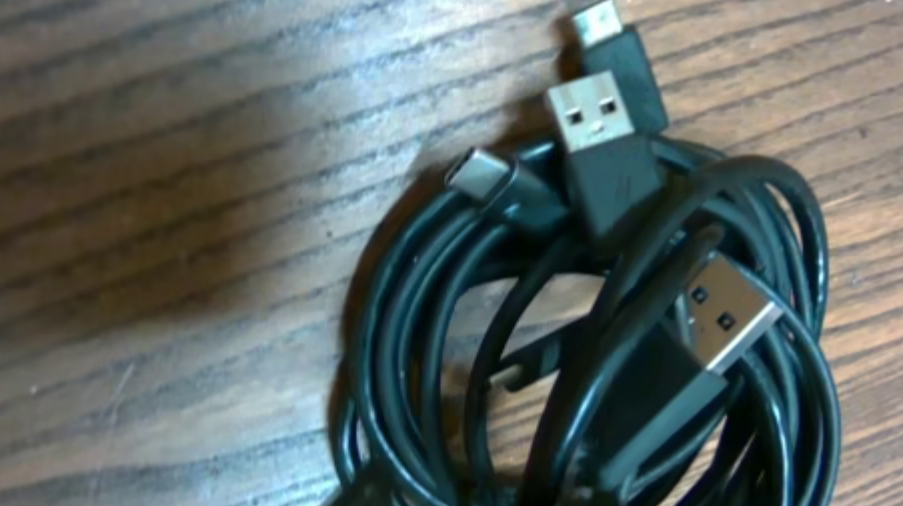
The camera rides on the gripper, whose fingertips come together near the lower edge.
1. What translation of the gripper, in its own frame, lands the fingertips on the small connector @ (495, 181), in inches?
right by 0.1 in, up by 1.4 in, forward by 1.6 in
